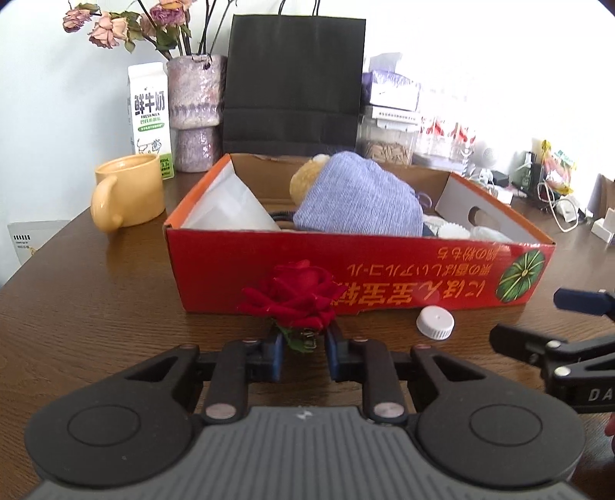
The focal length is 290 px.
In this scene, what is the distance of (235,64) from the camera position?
43.1 cm

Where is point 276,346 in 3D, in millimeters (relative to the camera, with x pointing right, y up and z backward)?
(-11, -34, -107)

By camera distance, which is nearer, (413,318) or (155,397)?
(155,397)

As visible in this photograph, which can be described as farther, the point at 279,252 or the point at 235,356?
the point at 279,252

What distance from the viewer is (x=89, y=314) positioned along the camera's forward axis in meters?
0.186

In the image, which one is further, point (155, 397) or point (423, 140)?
point (423, 140)

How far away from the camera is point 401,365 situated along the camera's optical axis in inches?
3.61

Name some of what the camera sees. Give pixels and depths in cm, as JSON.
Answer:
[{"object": "translucent white container", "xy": [231, 207], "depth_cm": 18.1}, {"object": "lavender knit cloth", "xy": [358, 195], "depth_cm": 22.3}]

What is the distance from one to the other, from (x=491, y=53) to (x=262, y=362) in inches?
33.20

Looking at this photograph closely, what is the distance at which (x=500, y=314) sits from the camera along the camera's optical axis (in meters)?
0.216

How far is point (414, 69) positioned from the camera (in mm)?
525

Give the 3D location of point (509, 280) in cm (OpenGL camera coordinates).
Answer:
(17.9, -2.1, -20.5)

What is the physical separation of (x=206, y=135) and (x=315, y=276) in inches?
18.82

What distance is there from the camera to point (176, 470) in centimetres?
3.8

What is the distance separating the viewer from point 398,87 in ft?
1.441

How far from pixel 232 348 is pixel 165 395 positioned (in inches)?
1.27

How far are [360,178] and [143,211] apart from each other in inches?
10.50

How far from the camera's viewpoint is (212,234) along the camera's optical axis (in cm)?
16.3
